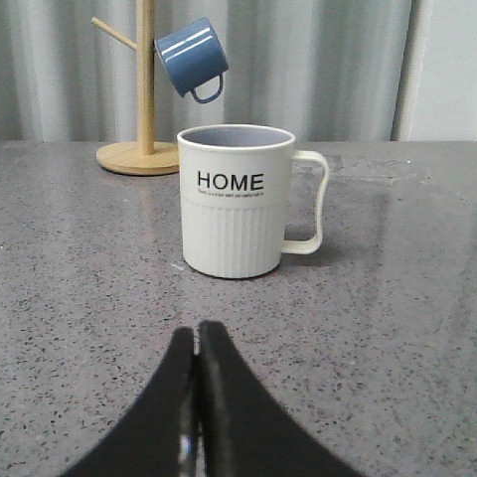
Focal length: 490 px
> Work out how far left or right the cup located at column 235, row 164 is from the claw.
right by 0.9 inches
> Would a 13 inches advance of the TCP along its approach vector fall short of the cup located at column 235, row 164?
no
